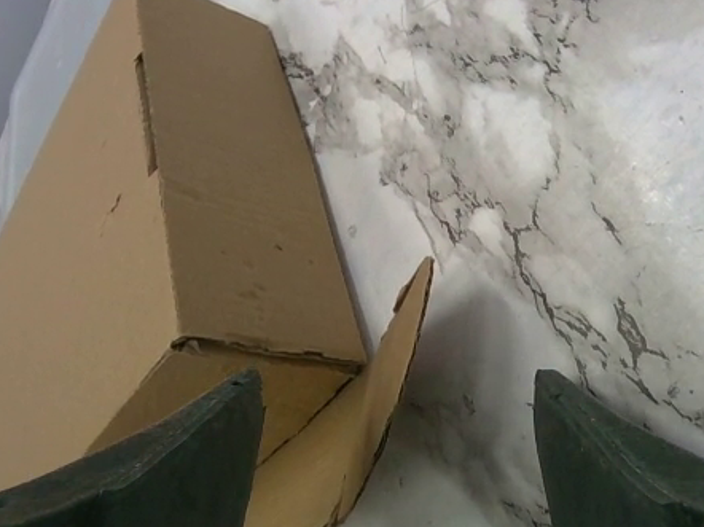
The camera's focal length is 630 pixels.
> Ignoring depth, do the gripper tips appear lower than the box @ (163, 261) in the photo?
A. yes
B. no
A. yes
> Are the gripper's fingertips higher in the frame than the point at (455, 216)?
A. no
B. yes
A. no
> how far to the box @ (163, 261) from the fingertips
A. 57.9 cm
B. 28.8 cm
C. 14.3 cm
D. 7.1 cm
D. 7.1 cm
